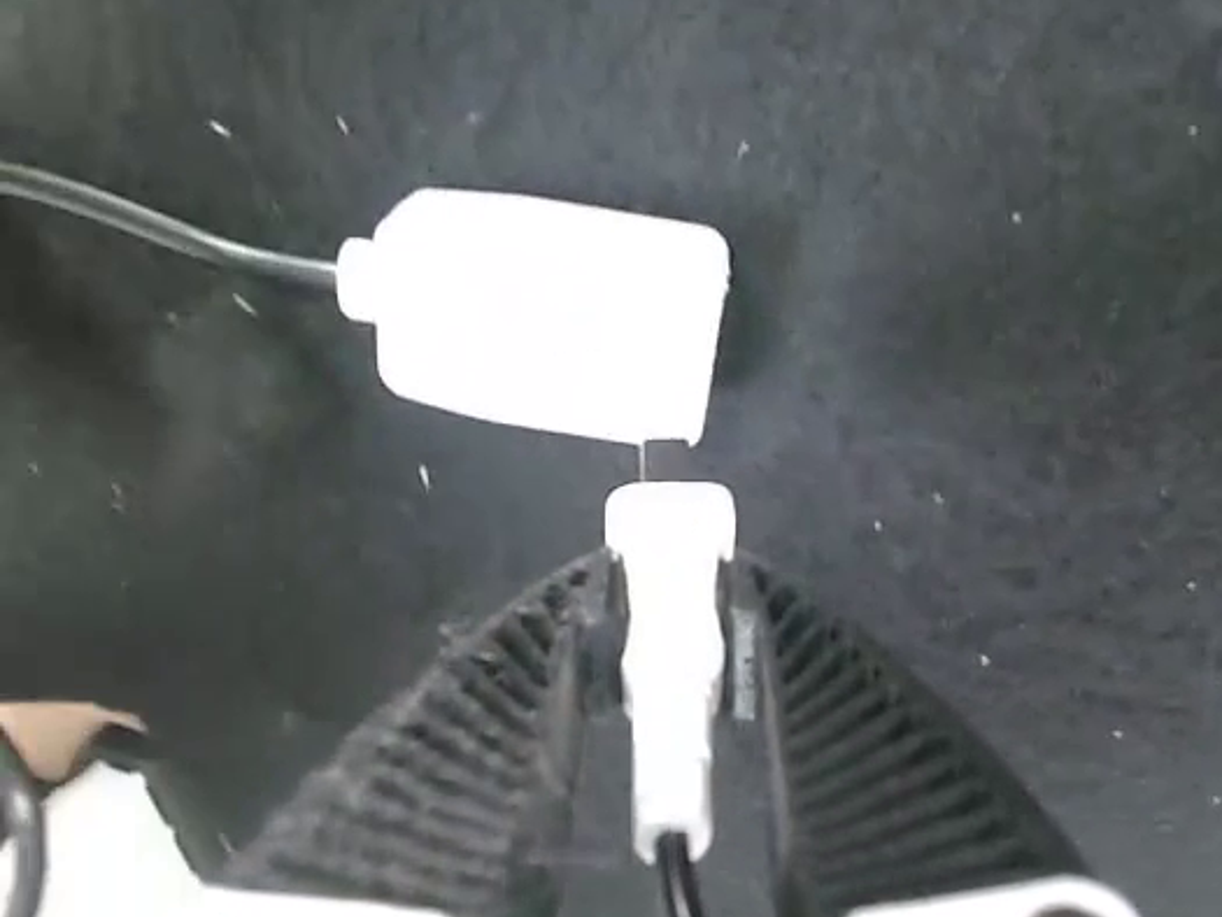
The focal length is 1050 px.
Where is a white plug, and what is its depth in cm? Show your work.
Pixel: (669, 531)
Edges: (670, 482), (670, 832)
Span in the image = 832 - 482 = 350 px
True span ≈ 4.3 cm
Distance from the camera = focal length · true span / span in the image = 1050 · 4.3 / 350 = 12.9 cm
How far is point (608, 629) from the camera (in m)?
0.119
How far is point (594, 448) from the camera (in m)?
0.180
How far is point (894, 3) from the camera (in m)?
0.144
